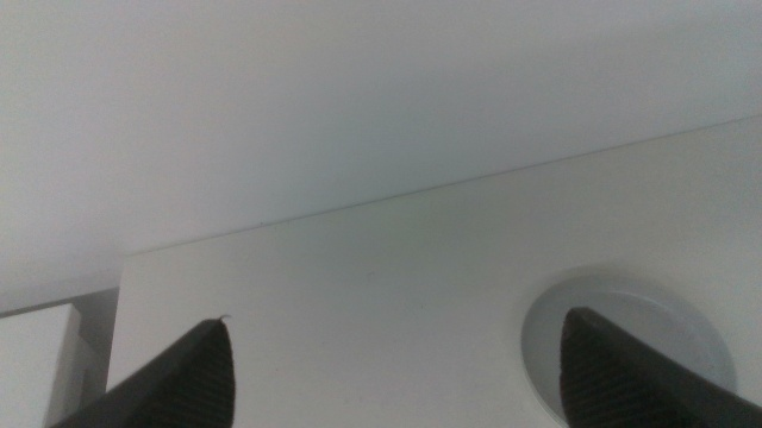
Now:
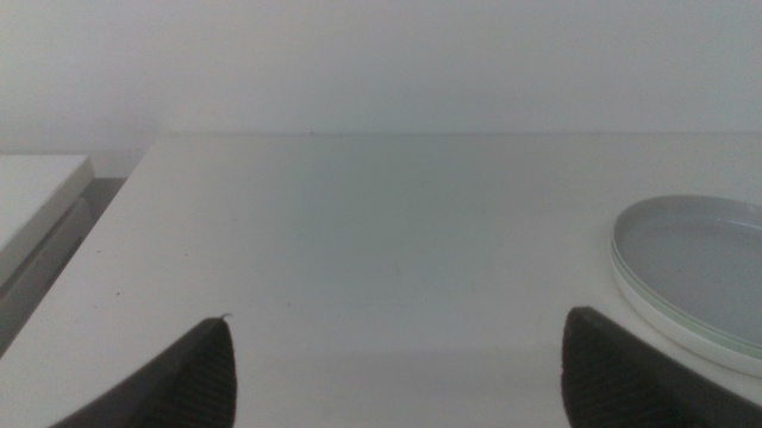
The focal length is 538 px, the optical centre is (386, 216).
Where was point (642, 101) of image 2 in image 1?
[558, 137]
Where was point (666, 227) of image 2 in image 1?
[577, 299]
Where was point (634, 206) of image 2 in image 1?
[550, 289]
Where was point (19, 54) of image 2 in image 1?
out of view
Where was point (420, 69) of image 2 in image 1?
[358, 160]
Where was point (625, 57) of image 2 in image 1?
[537, 110]
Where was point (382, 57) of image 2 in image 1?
[322, 159]
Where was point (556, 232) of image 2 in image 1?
[492, 321]
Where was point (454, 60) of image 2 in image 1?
[386, 147]
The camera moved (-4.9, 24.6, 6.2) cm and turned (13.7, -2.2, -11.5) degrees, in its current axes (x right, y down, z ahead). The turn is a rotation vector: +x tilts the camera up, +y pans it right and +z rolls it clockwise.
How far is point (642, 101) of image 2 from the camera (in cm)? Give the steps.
Same point in image 1: (558, 137)
Lens distortion: small
Corrected for the turn = (558, 137) rotated by (-13.7, 2.2, 11.5) degrees = (581, 304)
Disparity in y = 304 - 101 = 203 px
Pixels from centre = 304 - 216 = 88 px
Depth = (focal length * move down - pixels from centre * move ahead) / disparity = (538 * 24.6 - 88 * 6.2) / 203 = (13234.8 - 545.6) / 203 = 12689.2 / 203 = 62.5 cm
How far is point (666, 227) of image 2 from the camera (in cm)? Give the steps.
Same point in image 1: (577, 299)
Lens distortion: small
Corrected for the turn = (577, 299) rotated by (-13.7, 2.2, 11.5) degrees = (581, 484)
Disparity in y = 484 - 227 = 257 px
Pixels from centre = 484 - 216 = 268 px
Depth = (focal length * move down - pixels from centre * move ahead) / disparity = (538 * 24.6 - 268 * 6.2) / 257 = (13234.8 - 1661.6) / 257 = 11573.2 / 257 = 45.0 cm
